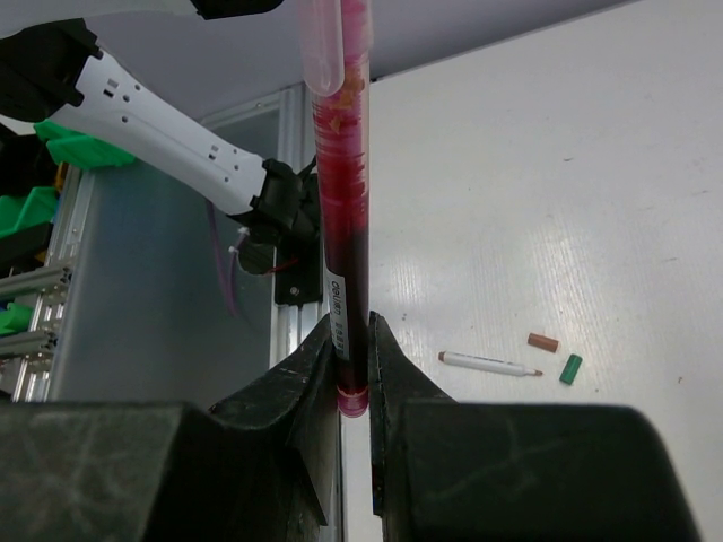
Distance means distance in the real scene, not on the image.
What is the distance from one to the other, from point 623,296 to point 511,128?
264 millimetres

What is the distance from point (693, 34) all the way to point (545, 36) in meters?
0.18

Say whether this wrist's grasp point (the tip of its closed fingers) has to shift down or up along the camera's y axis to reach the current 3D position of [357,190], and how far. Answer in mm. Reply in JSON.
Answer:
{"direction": "up", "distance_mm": 34}

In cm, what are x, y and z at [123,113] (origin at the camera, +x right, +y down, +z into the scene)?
(-21.7, -13.7, 38.7)

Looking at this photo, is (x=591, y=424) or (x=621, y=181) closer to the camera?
(x=591, y=424)

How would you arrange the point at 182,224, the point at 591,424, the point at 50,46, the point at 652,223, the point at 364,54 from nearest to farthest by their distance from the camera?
the point at 591,424, the point at 364,54, the point at 50,46, the point at 652,223, the point at 182,224

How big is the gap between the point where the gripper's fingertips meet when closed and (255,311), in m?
0.51

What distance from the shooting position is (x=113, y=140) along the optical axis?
403mm

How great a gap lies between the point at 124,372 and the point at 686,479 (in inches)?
28.41

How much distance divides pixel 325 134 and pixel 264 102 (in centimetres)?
76.7

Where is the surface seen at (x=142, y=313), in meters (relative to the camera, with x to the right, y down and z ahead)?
(-0.363, 0.071, 0.705)

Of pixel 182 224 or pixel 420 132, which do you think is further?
pixel 182 224

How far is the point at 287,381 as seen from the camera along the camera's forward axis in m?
0.09

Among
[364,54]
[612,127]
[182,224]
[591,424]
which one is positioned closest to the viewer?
[591,424]

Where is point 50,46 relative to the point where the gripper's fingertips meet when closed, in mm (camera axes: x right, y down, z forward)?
(-242, -190, 191)

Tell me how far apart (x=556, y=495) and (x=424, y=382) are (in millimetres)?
61

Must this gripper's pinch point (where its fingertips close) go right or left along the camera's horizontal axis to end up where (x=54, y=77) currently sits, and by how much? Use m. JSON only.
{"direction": "left", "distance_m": 0.242}

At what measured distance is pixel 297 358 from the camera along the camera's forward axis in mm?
104

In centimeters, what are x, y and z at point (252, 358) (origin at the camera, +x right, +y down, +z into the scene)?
(-16.1, 12.2, 60.6)

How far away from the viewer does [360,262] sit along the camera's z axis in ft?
0.32

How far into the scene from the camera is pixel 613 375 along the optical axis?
1.486 ft

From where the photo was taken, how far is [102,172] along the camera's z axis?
0.87 meters

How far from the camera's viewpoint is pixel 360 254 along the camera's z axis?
9.7cm

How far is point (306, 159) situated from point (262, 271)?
7.49 inches

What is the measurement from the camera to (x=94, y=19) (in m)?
0.63

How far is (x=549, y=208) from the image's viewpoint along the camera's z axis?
53.9 centimetres

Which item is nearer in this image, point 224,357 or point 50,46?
point 50,46
